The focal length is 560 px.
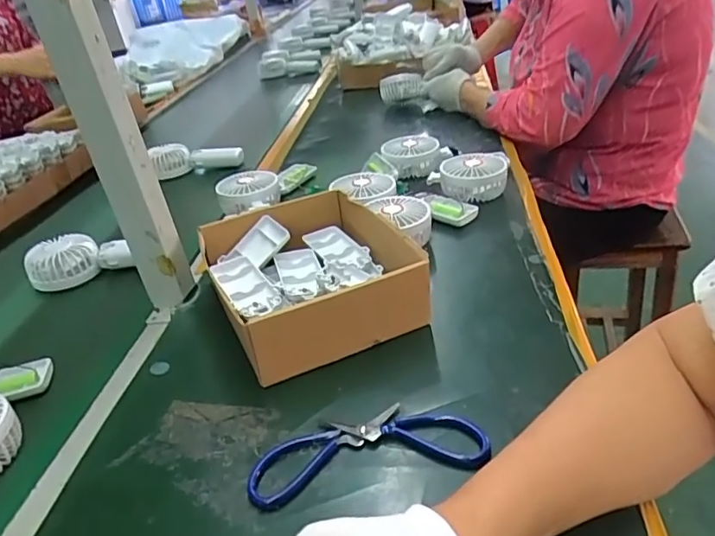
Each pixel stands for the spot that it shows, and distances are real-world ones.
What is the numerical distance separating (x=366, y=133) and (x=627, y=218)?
0.506 m

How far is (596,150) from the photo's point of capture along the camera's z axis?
35.89 inches

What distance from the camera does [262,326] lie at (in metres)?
0.451

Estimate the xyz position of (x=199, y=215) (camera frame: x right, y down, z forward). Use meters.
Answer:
(-0.302, -0.100, 1.072)

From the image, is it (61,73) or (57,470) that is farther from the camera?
(61,73)

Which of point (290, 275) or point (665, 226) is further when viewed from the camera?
point (665, 226)

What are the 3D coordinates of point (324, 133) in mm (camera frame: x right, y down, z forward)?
(-62, -252, 1051)

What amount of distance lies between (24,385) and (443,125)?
2.497 feet

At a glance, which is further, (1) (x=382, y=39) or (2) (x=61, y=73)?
(1) (x=382, y=39)

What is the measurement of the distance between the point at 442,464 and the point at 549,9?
2.421 ft

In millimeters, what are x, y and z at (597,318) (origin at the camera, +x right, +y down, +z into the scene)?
(599, 126, 1399)

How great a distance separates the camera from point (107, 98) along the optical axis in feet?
1.606

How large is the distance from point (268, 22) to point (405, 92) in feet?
4.799

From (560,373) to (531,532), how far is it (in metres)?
0.184

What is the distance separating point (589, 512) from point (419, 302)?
235 millimetres

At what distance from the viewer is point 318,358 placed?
0.491 m

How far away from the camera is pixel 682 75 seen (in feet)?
2.777

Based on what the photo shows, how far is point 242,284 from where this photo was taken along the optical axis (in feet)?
1.897

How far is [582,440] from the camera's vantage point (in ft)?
1.087

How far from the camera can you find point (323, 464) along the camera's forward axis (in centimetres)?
40.7

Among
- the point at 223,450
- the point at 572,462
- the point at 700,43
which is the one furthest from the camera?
the point at 700,43

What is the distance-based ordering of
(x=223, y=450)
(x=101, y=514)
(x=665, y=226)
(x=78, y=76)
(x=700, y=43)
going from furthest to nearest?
(x=665, y=226), (x=700, y=43), (x=78, y=76), (x=223, y=450), (x=101, y=514)

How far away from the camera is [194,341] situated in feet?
1.814
